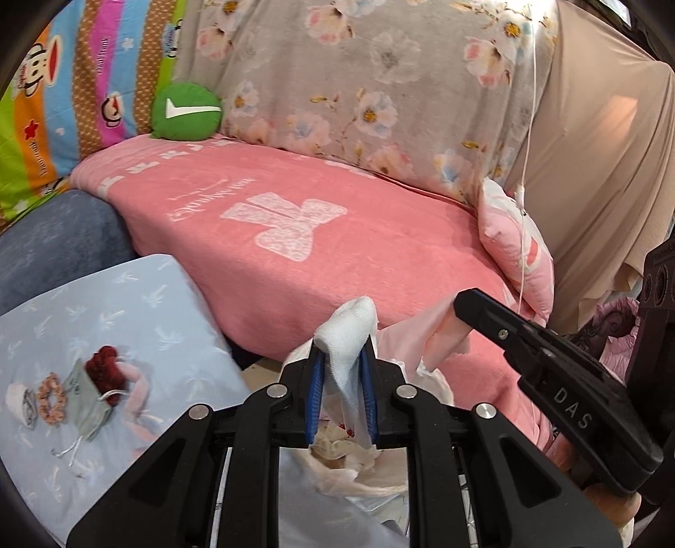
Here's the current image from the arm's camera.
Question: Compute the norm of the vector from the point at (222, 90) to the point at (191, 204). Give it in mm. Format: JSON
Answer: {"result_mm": 828}

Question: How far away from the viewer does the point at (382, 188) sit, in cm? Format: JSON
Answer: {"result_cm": 83.7}

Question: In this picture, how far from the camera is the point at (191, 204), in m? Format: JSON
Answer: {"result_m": 0.491}

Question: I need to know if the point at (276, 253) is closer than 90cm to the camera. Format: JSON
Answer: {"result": true}

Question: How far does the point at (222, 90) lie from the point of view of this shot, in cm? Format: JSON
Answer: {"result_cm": 87.8}

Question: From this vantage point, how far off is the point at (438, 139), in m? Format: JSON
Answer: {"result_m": 0.782}

